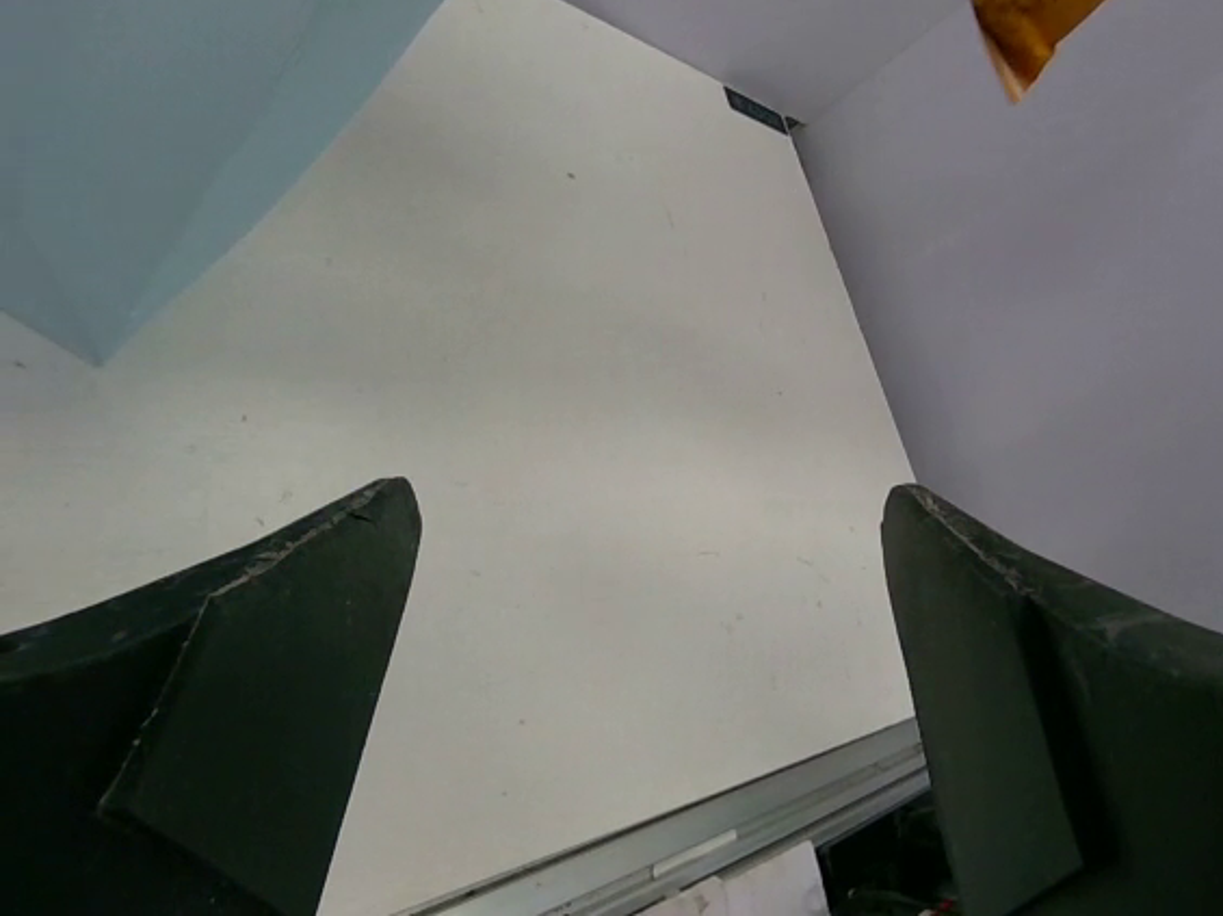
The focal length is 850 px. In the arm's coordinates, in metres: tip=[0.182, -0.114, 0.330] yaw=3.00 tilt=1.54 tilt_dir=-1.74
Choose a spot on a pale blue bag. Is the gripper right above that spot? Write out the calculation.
Pale blue bag: pixel (195, 37)
Where the gripper would land: (118, 791)
Error right in the picture ≈ -0.099 m (measured parallel to the ground, though from here the point appears right of the landing spot)
Error up in the picture ≈ 0.169 m
Picture right, in the arm's axes = (cos(yaw), sin(yaw)) = (cos(3.00), sin(3.00)) = (-0.990, 0.141)
Picture up, in the arm's axes = (-sin(yaw), cos(yaw)) = (-0.141, -0.990)
Move = error right · picture right + error up · picture up = -0.099 · (-0.990, 0.141) + 0.169 · (-0.141, -0.990) = (0.074, -0.181) m
New position = tip + move = (0.182, -0.114) + (0.074, -0.181) = (0.256, -0.295) m
Distance to move = √(0.074² + (-0.181)²) = 0.196 m
Lined up (within 0.02 m)? 0.196 ≥ 0.02, so no
